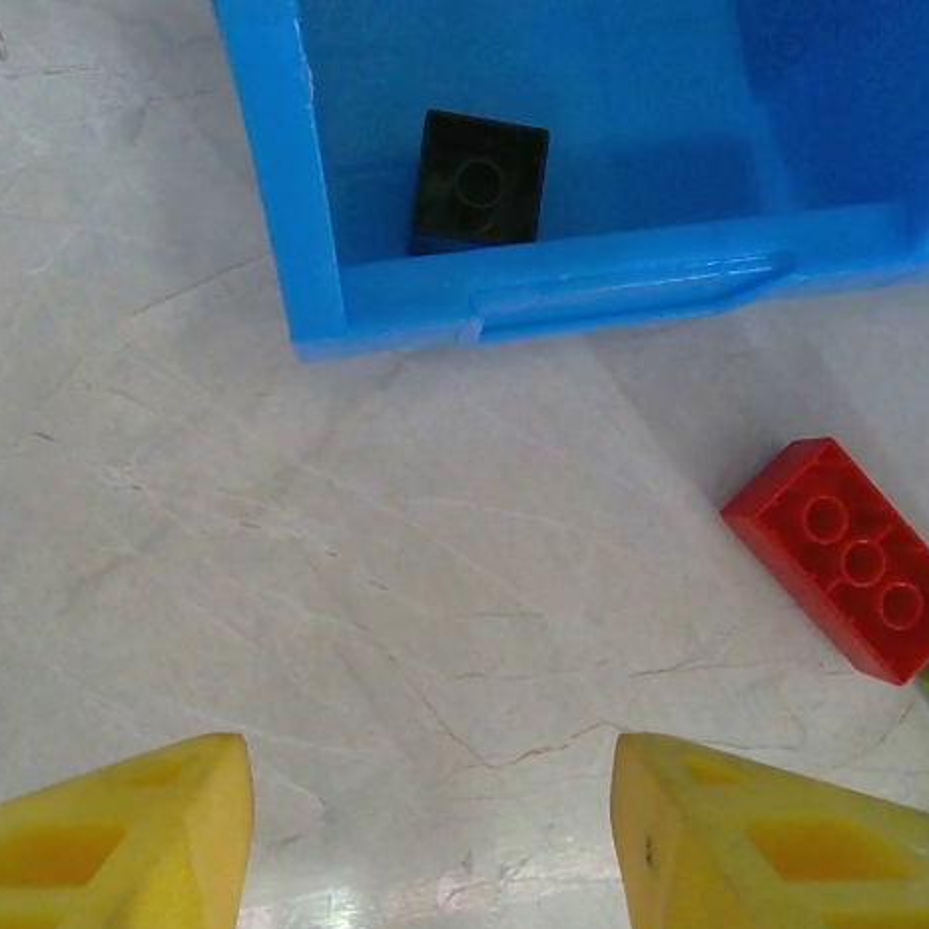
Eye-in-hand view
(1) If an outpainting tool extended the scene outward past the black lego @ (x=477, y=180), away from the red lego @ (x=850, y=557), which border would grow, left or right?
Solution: left
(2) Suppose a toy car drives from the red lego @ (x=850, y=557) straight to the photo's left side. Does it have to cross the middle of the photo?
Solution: yes
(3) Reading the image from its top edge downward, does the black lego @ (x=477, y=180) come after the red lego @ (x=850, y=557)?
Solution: no
